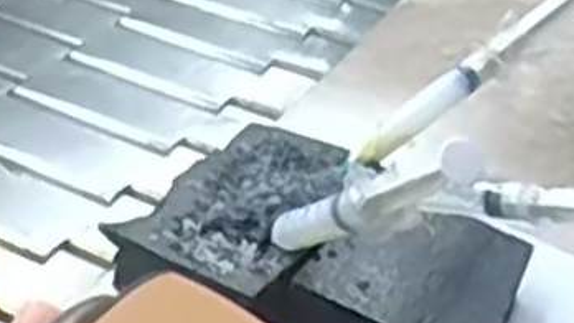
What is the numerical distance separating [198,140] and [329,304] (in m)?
0.27

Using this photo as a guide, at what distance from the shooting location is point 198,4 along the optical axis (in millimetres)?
929

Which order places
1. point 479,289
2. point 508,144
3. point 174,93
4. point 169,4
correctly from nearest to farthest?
point 479,289, point 508,144, point 174,93, point 169,4

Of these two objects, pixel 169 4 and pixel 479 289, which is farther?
pixel 169 4

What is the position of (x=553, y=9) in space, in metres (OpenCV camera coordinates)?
(0.137, -0.079, 0.616)

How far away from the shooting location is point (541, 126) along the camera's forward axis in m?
0.69

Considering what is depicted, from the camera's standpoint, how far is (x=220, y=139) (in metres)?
0.75

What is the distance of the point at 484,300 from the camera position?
52.3cm

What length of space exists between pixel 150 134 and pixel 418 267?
27.8 centimetres

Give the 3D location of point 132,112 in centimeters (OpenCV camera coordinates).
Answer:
(-10.1, -3.2, 77.6)

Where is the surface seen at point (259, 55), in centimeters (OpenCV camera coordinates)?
(-2.0, -7.7, 86.1)

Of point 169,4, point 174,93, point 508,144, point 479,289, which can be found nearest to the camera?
point 479,289

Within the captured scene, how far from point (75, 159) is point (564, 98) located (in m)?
0.30

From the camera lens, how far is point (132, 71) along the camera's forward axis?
827 mm

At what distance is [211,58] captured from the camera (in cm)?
85.1

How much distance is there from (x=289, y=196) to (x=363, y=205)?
0.13 meters

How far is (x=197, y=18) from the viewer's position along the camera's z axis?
0.90 metres

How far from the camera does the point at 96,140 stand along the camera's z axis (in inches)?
29.65

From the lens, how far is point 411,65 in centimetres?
75.2

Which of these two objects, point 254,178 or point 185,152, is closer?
point 254,178

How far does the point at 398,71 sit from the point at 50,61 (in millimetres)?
250

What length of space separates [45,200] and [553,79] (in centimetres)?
31.8
